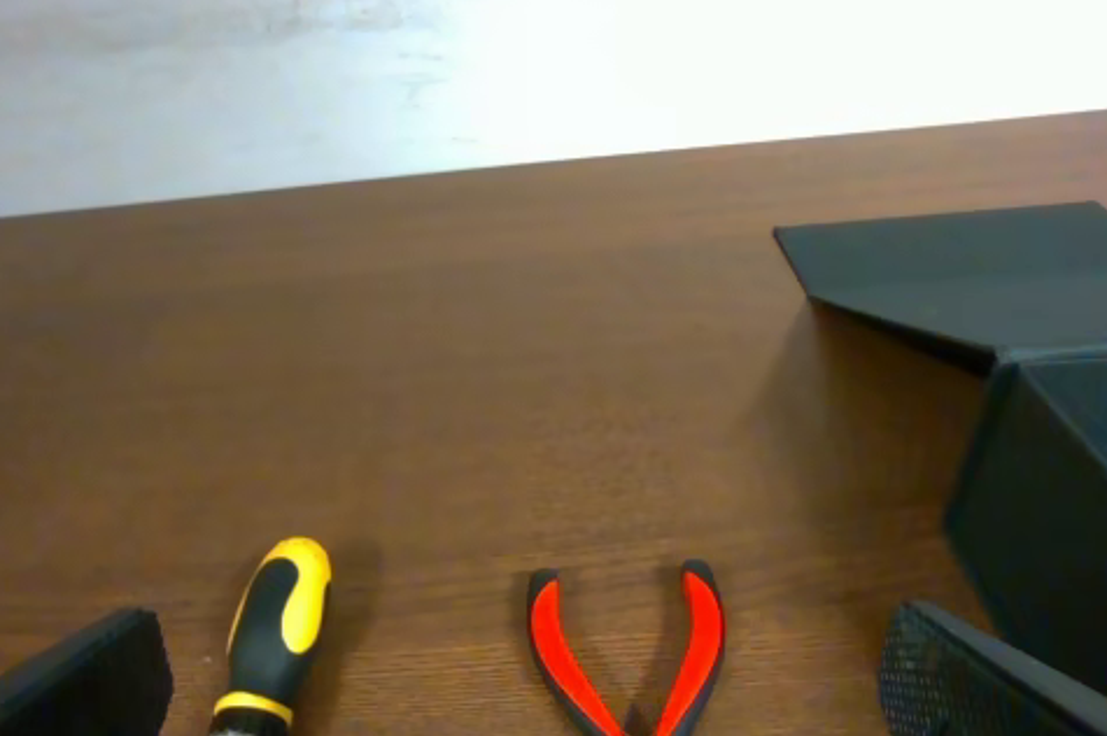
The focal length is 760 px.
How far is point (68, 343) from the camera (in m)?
0.454
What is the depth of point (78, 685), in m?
0.077
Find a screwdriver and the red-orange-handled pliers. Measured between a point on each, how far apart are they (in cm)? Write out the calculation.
Screwdriver: at (280, 611), depth: about 25.3 cm
Red-orange-handled pliers: at (565, 678), depth: about 24.4 cm
Gap across the image: about 9.7 cm
Depth gap = 25.3 - 24.4 = 0.9 cm
Total distance = sqrt(gap across the image^2 + depth gap^2) = sqrt(9.7^2 + 0.9^2) = 9.7 cm
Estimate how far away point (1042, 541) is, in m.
0.235
